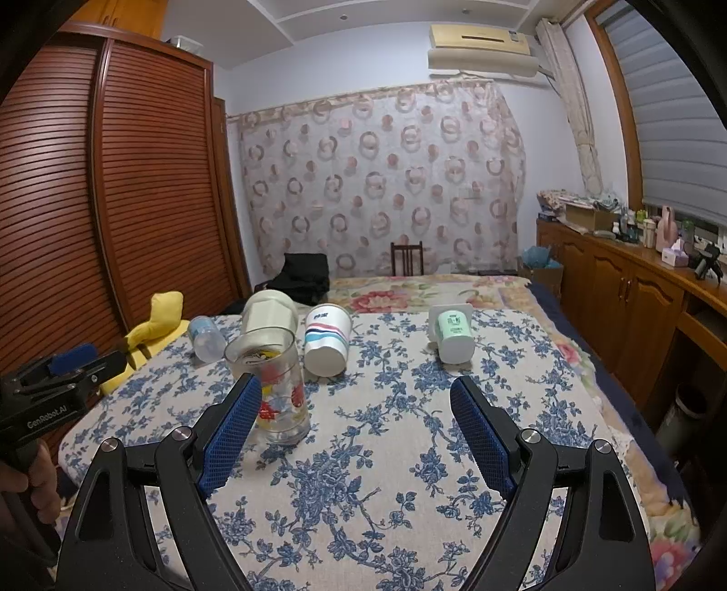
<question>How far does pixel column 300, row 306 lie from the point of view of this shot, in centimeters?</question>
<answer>128.1 centimeters</answer>
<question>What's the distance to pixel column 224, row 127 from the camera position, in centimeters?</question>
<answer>180.6 centimeters</answer>
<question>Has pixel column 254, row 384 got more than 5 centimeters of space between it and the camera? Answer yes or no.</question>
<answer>yes</answer>
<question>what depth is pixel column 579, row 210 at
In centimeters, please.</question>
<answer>121.8 centimeters</answer>
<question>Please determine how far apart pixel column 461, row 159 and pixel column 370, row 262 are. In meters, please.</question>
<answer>1.075 meters</answer>
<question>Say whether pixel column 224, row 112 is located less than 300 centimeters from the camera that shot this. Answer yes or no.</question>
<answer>yes</answer>
